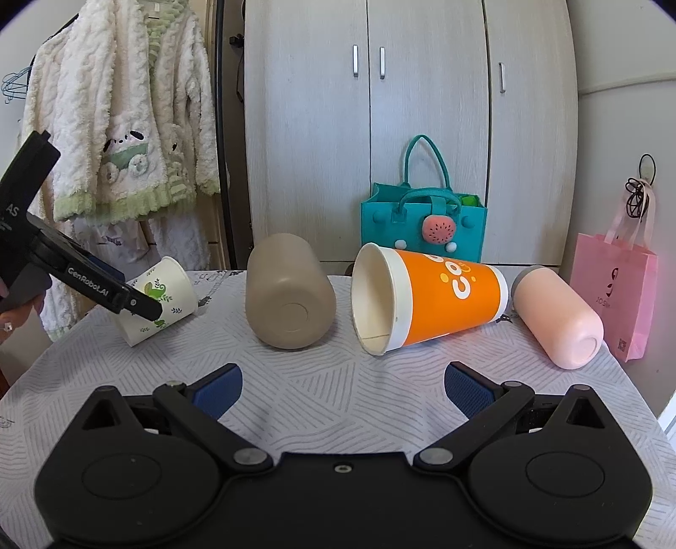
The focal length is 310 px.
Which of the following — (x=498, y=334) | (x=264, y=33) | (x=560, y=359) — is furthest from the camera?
(x=264, y=33)

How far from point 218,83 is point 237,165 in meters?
0.445

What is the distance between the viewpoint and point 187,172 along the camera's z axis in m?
0.742

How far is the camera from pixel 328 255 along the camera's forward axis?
3.113 feet

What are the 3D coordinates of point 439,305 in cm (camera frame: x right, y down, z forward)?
(7.8, 0.9, 24.0)

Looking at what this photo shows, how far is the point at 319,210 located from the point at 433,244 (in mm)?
351

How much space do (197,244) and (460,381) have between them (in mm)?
997

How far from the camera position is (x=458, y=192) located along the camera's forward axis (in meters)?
0.852

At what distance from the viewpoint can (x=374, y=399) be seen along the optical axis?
21.4cm

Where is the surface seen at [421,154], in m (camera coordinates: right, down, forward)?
(0.225, -0.393, 0.800)

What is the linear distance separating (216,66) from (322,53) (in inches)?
12.82

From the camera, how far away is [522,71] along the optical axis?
65.9 cm

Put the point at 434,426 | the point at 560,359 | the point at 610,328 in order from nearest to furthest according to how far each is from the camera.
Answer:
the point at 434,426 → the point at 560,359 → the point at 610,328

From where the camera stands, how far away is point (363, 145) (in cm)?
80.3

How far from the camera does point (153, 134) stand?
21.18 inches

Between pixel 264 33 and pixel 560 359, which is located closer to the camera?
pixel 560 359

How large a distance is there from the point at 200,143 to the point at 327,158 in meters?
0.363

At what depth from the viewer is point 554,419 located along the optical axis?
63mm

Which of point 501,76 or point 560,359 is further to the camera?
point 501,76

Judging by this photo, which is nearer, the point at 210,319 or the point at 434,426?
the point at 434,426

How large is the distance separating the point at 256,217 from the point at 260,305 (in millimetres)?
731

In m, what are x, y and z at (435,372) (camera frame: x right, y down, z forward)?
(0.076, 0.062, 0.239)

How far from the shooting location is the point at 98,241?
104.9cm
